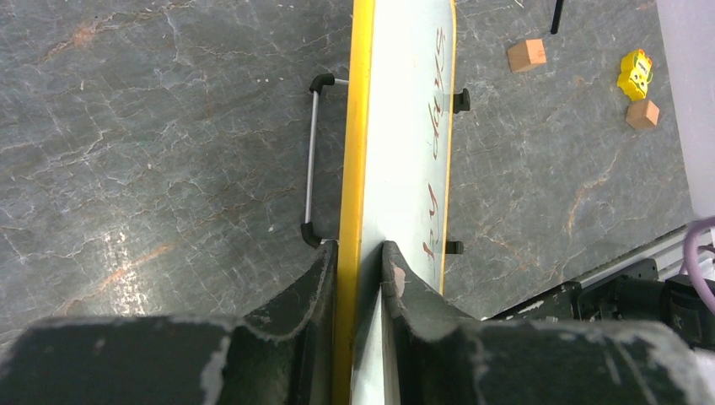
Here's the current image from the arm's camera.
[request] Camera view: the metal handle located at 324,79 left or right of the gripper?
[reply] The metal handle located at 324,79? left.
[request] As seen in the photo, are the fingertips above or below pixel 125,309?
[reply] In the photo, the fingertips are above pixel 125,309.
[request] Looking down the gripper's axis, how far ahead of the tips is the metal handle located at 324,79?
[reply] 229 mm.
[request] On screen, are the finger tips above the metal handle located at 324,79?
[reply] No.
